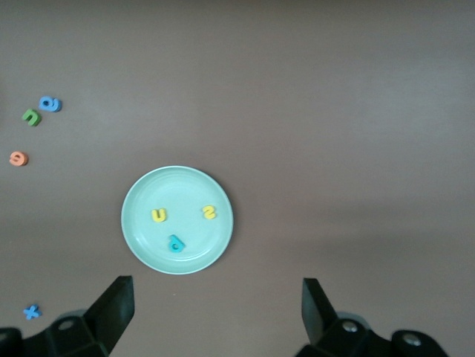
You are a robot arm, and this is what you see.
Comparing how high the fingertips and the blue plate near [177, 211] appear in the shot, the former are lower.
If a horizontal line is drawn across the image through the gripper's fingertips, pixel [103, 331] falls below it.
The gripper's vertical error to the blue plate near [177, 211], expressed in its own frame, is 42 millimeters down.
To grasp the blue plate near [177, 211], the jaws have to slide left.
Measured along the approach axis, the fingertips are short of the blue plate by 366 millimeters.
